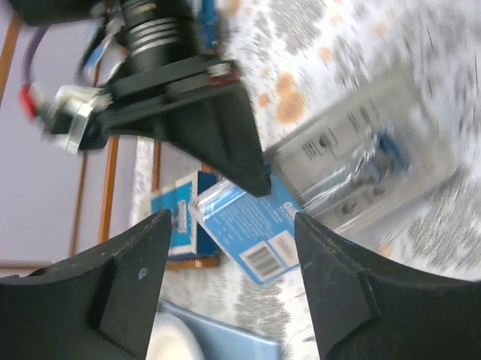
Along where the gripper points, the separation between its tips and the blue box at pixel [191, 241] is 105 millimeters.
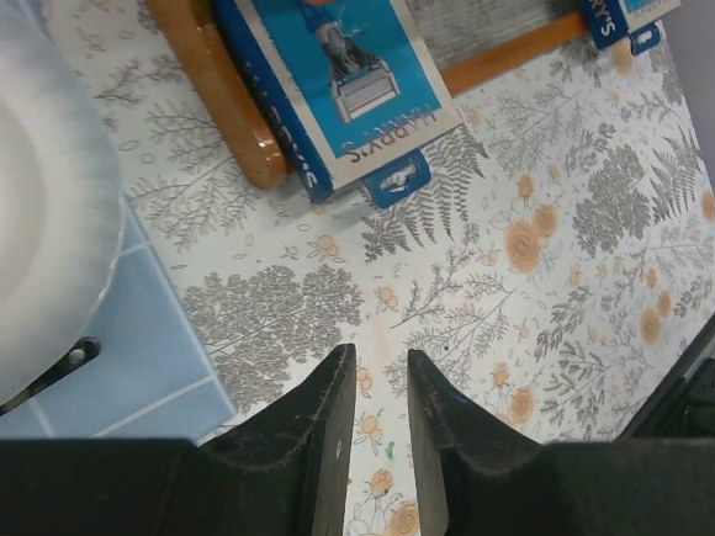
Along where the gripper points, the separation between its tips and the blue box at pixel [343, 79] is 196 millimeters.
